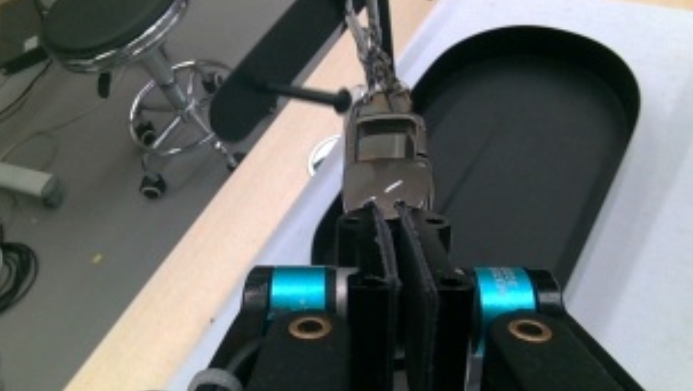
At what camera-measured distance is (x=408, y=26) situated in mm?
488

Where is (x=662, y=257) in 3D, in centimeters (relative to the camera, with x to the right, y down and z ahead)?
(19.5, 3.8, 30.5)

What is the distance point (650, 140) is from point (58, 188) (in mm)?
1405

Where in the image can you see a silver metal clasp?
(385, 158)

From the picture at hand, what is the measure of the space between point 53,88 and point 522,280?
1.90 meters

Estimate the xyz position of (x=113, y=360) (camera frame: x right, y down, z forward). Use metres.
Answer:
(-0.174, 0.123, 0.360)

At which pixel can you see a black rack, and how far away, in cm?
[296, 37], 20.2 cm

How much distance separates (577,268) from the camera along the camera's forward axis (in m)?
0.31

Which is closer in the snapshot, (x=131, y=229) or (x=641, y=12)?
(x=641, y=12)

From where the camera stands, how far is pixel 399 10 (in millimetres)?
506

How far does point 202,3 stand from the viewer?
177.7 cm

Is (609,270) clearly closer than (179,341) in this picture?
Yes

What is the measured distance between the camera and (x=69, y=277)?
1196 millimetres

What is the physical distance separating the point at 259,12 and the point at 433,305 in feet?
5.70

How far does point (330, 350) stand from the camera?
67 mm

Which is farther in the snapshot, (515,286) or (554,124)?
(554,124)

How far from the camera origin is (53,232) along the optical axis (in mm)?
1292

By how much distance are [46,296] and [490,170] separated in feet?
3.92

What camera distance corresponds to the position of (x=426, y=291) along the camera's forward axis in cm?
8.0
